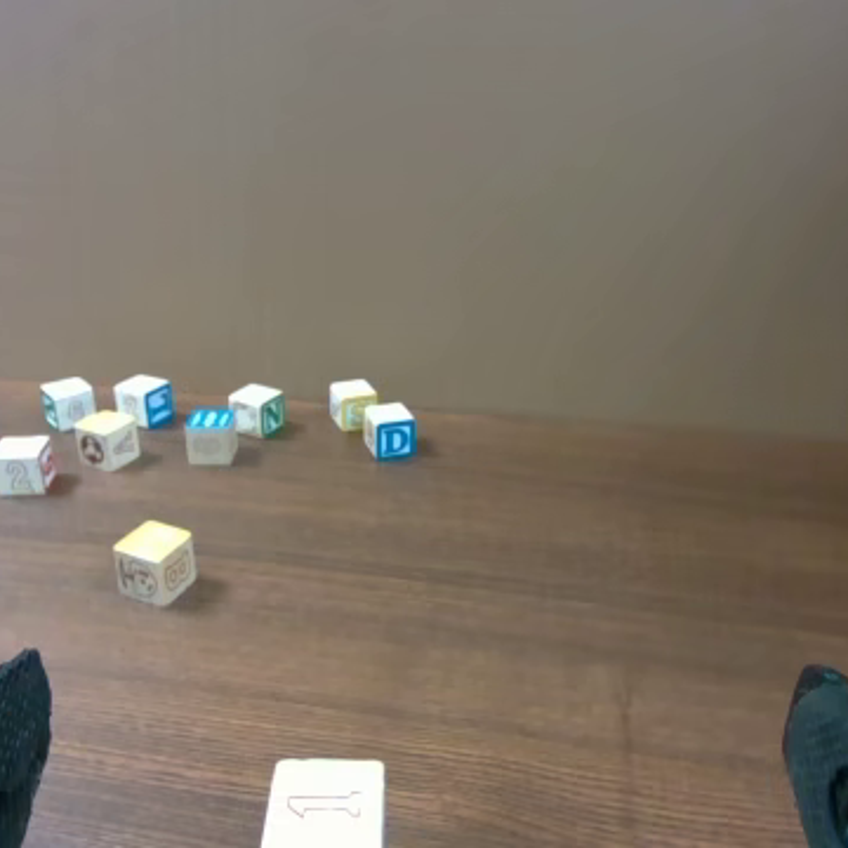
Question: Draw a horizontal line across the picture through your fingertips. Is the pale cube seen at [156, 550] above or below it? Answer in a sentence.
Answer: In the picture, the pale cube seen at [156, 550] is above the fingertips.

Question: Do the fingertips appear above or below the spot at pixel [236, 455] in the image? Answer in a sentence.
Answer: The fingertips appear below the spot at pixel [236, 455] in the image.

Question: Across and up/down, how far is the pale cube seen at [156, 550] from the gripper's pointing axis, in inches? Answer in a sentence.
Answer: The sideways and vertical offset from the gripper's axis to the pale cube seen at [156, 550] is 5.4 inches to the left and 6.0 inches down.

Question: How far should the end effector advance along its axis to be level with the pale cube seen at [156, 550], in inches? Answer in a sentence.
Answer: Along where the gripper points, the separation between its tips and the pale cube seen at [156, 550] is 10.2 inches.

